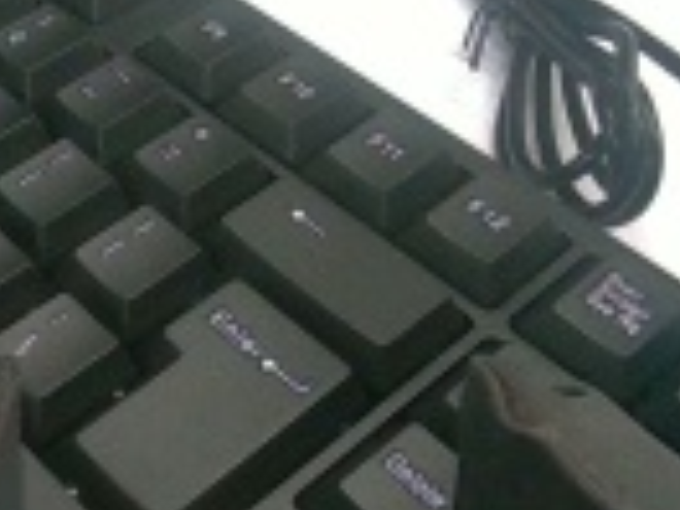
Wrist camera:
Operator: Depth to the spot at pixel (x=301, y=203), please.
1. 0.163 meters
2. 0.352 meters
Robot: 1
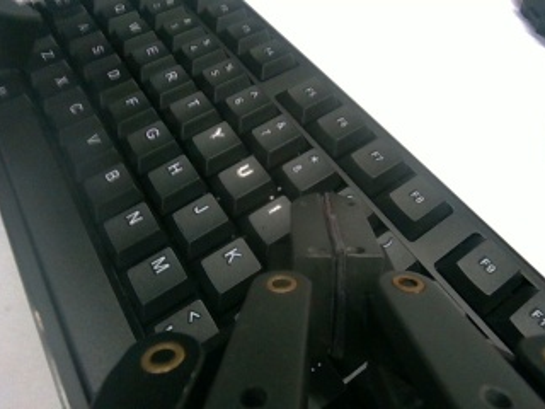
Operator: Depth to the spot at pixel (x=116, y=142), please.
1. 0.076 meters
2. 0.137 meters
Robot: 2
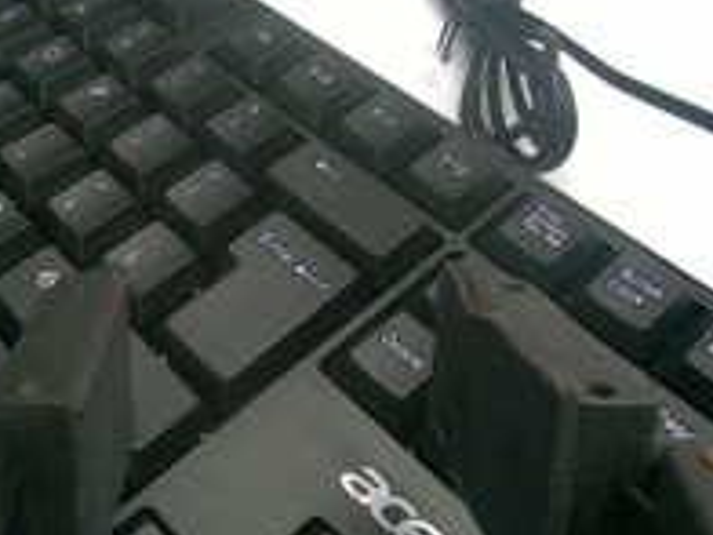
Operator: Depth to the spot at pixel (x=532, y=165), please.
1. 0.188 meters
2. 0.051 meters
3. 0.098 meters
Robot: 1
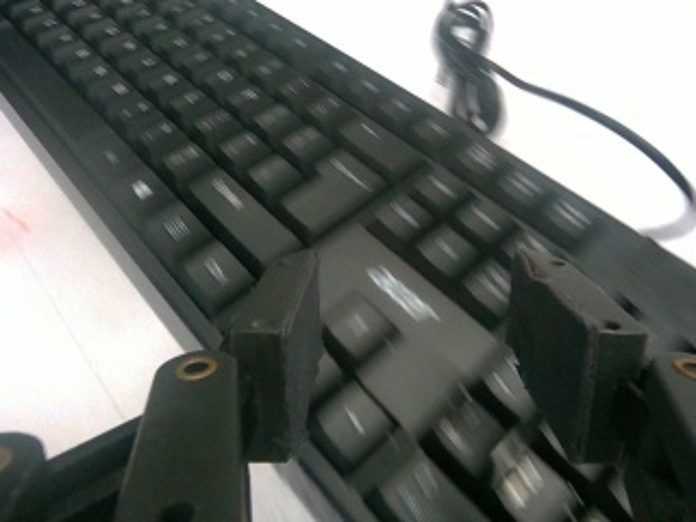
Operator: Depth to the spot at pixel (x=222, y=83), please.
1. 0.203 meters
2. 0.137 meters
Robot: 1
